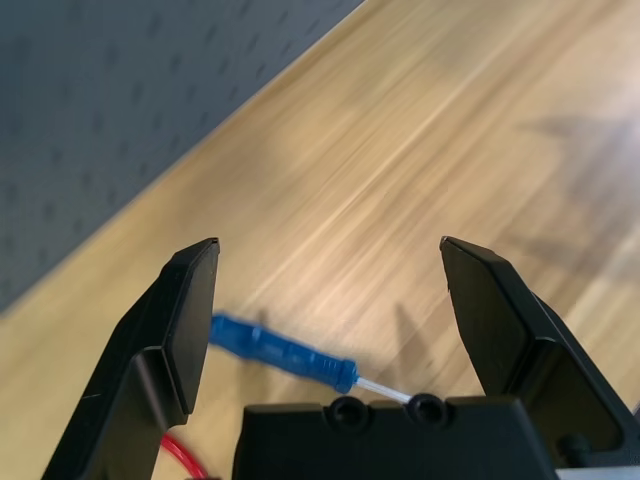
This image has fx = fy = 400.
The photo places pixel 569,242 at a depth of 213 mm.
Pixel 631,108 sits 234 mm from the camera.
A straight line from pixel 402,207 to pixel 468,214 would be 37 mm long.
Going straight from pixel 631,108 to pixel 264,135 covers 222 mm.
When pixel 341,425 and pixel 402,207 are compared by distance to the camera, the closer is pixel 341,425.
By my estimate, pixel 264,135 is 247 mm from the camera.
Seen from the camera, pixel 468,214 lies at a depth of 222 mm.
